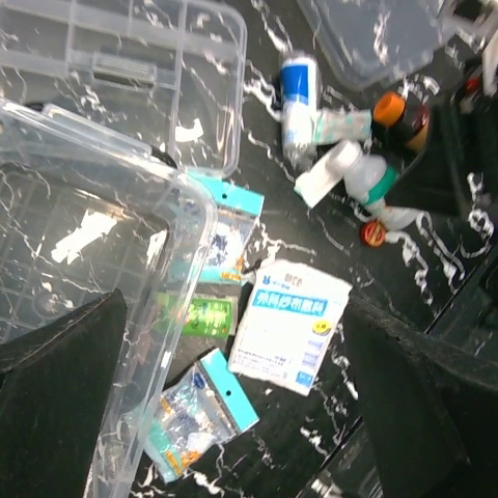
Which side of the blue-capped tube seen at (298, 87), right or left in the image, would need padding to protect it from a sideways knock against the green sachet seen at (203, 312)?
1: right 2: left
2
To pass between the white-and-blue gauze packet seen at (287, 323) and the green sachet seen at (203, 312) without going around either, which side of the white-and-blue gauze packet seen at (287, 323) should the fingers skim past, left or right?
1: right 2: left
2
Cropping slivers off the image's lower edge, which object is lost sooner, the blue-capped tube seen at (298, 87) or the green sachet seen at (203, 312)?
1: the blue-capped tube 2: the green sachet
2
